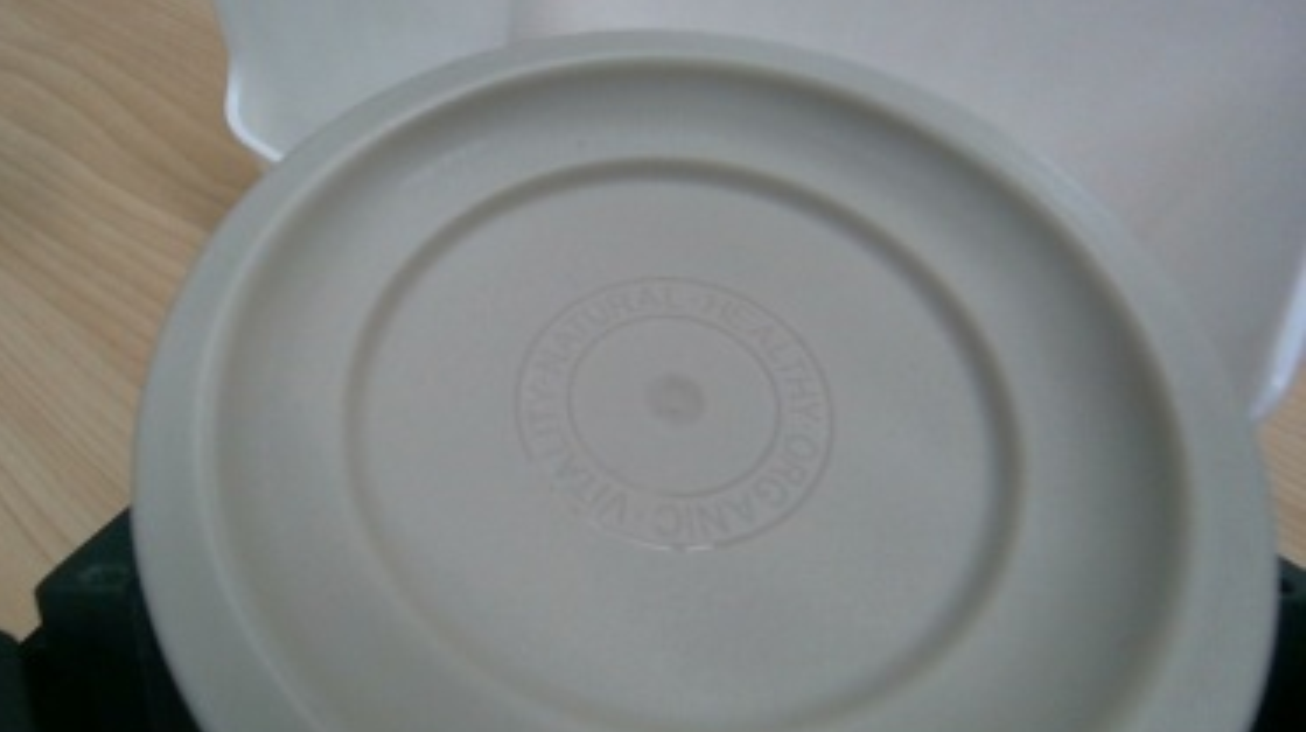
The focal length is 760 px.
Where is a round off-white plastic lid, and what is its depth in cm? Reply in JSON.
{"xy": [702, 492], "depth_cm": 7.6}
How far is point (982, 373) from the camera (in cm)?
8.0
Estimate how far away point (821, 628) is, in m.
0.068
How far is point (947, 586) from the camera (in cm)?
7.0
